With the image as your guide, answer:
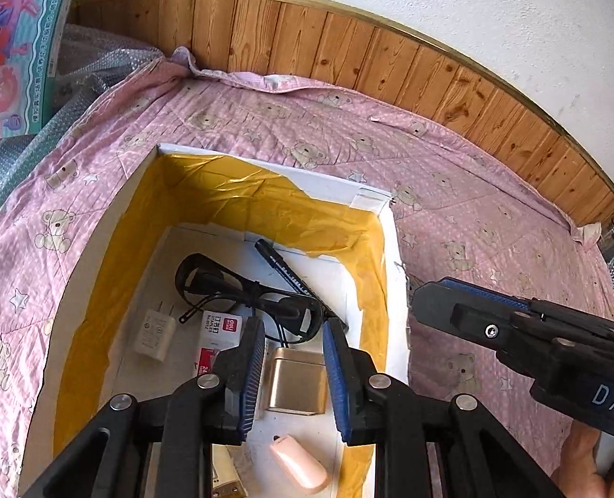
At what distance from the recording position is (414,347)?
1.009 feet

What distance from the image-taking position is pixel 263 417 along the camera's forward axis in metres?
0.231

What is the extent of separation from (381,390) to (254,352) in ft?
0.149

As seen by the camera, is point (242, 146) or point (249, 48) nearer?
point (242, 146)

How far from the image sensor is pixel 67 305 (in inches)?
5.46

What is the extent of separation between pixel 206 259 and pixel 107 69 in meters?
0.461

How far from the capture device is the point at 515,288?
41.1 centimetres

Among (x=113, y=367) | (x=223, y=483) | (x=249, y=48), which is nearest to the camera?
(x=223, y=483)

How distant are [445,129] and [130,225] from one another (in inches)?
24.25

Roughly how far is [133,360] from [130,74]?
18.55 inches

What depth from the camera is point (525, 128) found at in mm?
489

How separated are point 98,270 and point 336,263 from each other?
25.5 centimetres

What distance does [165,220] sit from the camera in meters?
0.292

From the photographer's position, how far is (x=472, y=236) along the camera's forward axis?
45.5 cm

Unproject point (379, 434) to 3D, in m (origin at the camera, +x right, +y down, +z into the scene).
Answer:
(0.020, 0.050, 0.065)

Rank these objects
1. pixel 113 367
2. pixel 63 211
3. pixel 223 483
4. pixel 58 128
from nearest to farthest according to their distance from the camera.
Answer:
pixel 223 483, pixel 113 367, pixel 63 211, pixel 58 128

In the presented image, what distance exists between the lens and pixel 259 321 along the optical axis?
0.117 meters

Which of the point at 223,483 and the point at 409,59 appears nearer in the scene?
the point at 223,483

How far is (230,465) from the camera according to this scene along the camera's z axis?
0.593 feet

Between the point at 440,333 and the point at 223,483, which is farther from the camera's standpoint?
the point at 440,333

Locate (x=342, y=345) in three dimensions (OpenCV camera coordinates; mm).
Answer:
(13, 35, 102)

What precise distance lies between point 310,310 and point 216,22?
585 millimetres

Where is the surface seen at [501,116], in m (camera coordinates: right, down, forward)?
(0.436, -0.293, 0.492)
